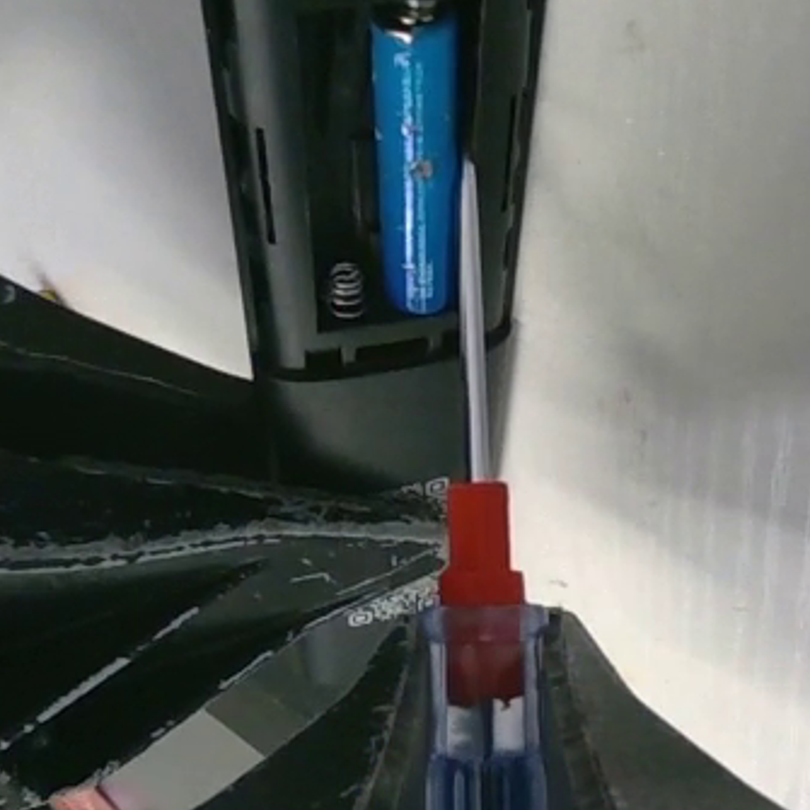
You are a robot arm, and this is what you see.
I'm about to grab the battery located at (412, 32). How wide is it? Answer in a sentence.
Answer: The battery located at (412, 32) has a width of 1.0 cm.
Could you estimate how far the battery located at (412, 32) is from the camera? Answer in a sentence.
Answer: Measured from the camera, the battery located at (412, 32) is 11.8 cm away.
